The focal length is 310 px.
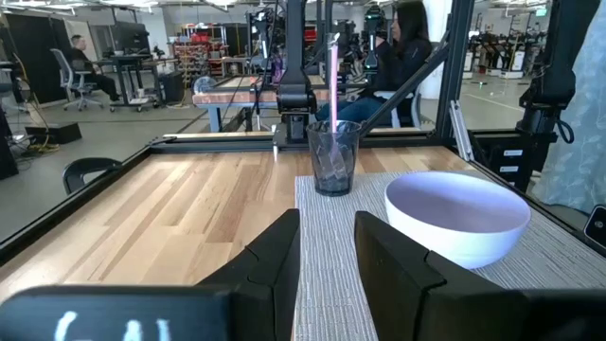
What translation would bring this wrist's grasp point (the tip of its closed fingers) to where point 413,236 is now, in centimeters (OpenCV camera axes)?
(10.6, 4.8, 22.0)

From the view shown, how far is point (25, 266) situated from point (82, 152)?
143.83 inches

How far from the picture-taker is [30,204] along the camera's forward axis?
234.3cm

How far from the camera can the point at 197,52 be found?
450.4 centimetres

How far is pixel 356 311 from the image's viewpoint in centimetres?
31.0

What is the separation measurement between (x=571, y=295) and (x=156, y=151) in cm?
87.6

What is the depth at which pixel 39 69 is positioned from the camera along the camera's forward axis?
385.3cm

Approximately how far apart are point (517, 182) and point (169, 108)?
16.172ft

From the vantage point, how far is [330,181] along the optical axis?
1.785 feet

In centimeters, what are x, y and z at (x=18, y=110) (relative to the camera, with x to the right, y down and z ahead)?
(-341.3, -75.3, 360.8)

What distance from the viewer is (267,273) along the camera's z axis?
63 millimetres

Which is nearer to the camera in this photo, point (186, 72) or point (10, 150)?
point (10, 150)

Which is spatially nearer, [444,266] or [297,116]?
[444,266]

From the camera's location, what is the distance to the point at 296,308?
0.31 metres

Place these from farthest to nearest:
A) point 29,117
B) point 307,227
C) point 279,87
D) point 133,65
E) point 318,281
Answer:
point 133,65
point 29,117
point 279,87
point 307,227
point 318,281

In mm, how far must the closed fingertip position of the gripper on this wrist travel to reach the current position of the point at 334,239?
328

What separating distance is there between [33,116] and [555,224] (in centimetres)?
505.9

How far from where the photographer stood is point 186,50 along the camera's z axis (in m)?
4.49

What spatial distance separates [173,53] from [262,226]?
483.8 centimetres

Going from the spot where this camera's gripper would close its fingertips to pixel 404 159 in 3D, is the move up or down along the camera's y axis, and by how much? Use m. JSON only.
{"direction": "up", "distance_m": 0.053}

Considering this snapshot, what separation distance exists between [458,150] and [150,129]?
4.06 m

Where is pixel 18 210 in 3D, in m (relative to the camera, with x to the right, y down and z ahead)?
(-2.118, 0.274, 2.238)

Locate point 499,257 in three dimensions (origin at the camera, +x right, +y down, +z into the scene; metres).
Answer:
(0.207, 0.089, 0.325)

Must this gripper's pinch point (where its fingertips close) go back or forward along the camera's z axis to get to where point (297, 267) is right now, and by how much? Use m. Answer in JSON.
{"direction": "back", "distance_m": 0.018}

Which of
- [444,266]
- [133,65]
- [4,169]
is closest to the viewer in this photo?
[444,266]

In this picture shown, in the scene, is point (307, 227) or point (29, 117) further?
point (29, 117)

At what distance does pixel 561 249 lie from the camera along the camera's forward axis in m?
0.40
